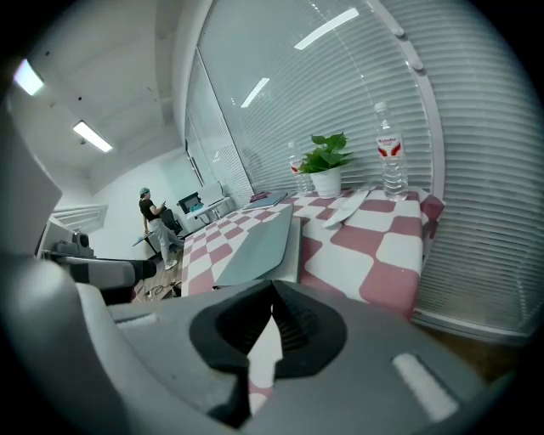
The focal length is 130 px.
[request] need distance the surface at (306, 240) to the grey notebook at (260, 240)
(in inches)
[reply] 3.8in
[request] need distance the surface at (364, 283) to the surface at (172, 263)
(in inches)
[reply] 121.4in
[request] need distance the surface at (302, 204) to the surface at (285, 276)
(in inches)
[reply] 13.0in
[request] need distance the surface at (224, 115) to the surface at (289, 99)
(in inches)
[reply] 27.1in
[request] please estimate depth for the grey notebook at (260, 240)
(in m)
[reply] About 0.266m.
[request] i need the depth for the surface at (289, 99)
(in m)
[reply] Roughly 0.427m from the viewpoint.
